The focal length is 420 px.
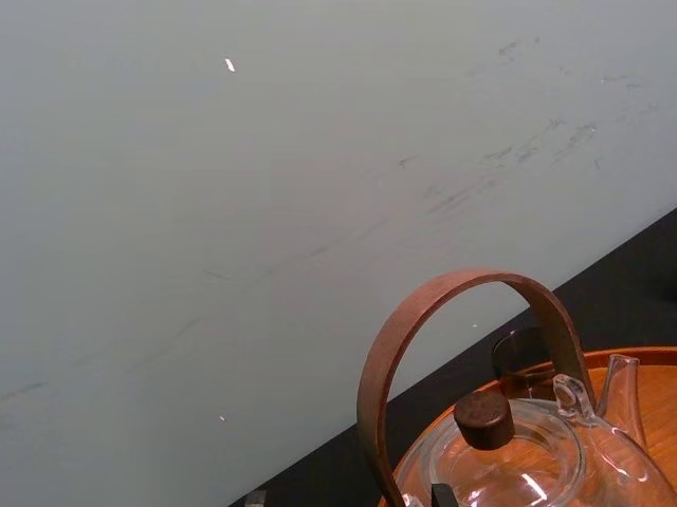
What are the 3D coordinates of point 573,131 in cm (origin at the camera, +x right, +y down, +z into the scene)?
(25.0, -13.2, 44.9)

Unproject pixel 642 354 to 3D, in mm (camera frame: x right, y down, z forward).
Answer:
(211, 71, 291)

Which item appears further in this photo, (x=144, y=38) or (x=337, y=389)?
(x=337, y=389)

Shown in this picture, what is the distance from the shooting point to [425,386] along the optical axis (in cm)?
42.4

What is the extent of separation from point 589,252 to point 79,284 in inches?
20.50

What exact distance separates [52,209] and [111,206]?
0.04 m

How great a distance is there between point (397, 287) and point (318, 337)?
91 mm

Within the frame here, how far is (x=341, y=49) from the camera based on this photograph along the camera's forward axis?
14.01 inches

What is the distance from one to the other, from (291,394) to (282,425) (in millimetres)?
34

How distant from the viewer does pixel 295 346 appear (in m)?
0.40

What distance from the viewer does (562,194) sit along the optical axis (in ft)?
1.50

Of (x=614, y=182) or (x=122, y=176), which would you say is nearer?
(x=122, y=176)

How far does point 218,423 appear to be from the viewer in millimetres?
390

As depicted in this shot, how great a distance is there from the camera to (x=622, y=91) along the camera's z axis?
45.9 centimetres

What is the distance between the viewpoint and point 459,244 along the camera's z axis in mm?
430

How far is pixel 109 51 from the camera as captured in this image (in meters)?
0.31
